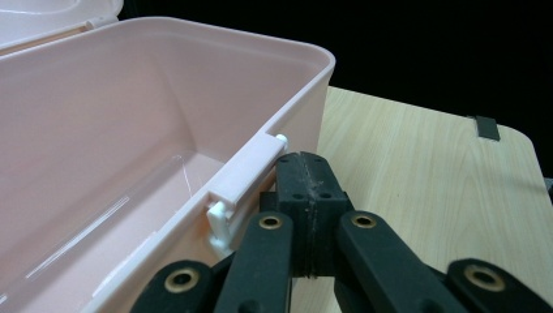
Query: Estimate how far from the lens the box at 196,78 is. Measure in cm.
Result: 23.0
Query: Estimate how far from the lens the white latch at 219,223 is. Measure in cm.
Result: 7.3
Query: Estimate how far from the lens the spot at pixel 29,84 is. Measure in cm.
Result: 16.3
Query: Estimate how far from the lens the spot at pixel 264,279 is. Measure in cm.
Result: 5.1
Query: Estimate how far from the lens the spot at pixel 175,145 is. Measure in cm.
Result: 28.3
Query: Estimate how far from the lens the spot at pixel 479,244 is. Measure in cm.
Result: 21.5
